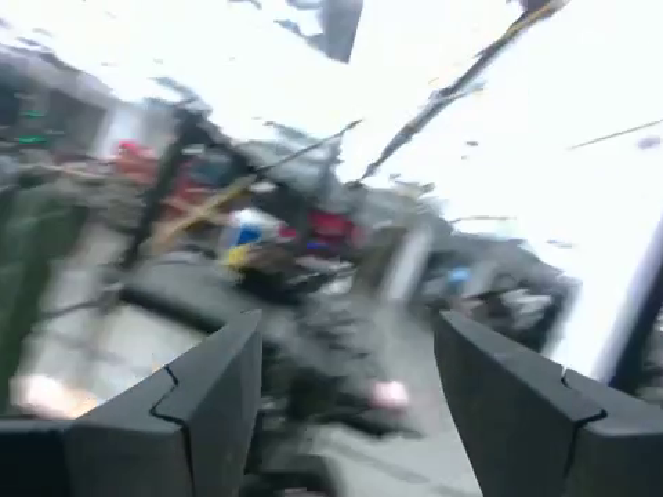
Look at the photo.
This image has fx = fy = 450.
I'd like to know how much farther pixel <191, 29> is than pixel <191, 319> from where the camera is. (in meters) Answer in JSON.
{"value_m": 2.51}
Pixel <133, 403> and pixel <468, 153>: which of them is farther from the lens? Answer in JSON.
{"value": "pixel <468, 153>"}
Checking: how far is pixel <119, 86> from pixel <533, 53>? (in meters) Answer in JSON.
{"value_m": 3.18}
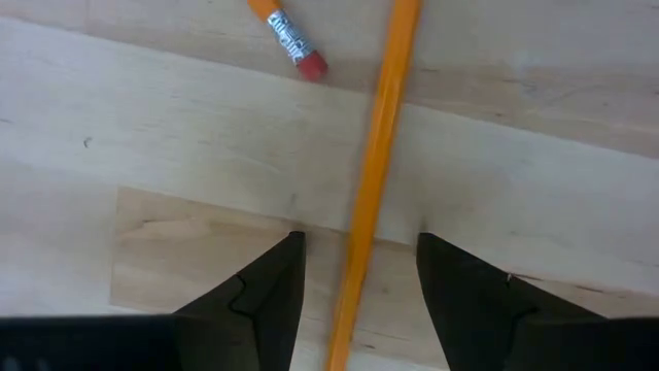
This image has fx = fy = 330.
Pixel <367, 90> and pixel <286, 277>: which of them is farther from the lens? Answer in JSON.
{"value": "pixel <367, 90>"}
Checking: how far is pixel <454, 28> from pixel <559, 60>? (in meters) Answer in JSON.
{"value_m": 0.03}
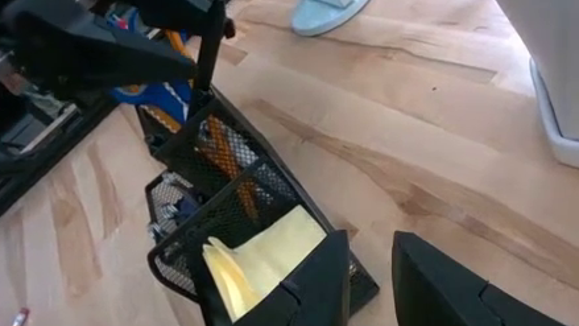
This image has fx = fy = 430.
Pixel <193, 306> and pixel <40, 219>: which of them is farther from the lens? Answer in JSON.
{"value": "pixel <40, 219>"}
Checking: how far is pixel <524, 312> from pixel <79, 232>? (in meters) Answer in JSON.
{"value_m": 0.50}
